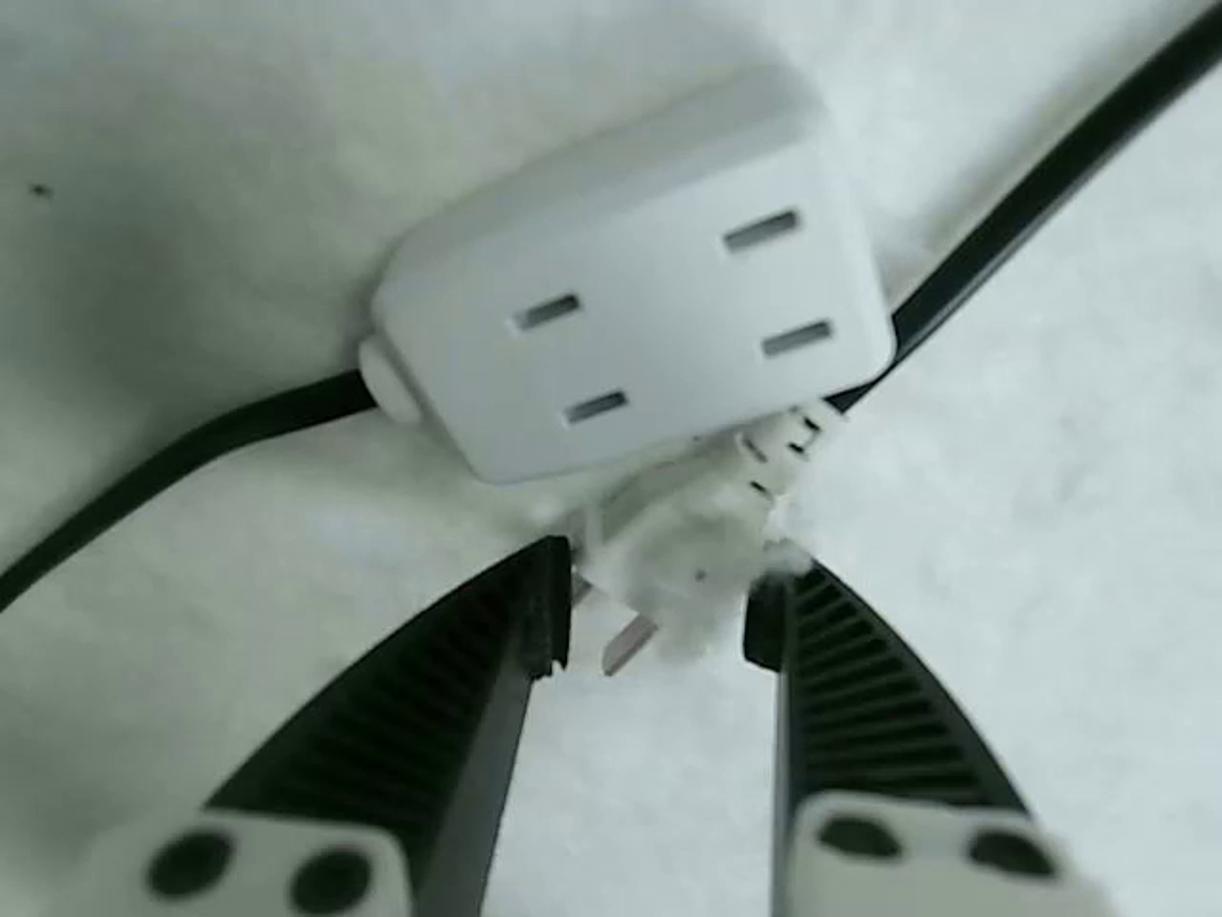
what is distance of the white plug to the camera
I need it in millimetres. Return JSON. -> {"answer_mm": 117}
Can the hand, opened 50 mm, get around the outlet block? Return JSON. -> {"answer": true}
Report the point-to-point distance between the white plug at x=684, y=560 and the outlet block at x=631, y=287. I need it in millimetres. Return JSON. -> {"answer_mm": 47}
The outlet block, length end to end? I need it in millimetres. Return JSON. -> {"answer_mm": 57}
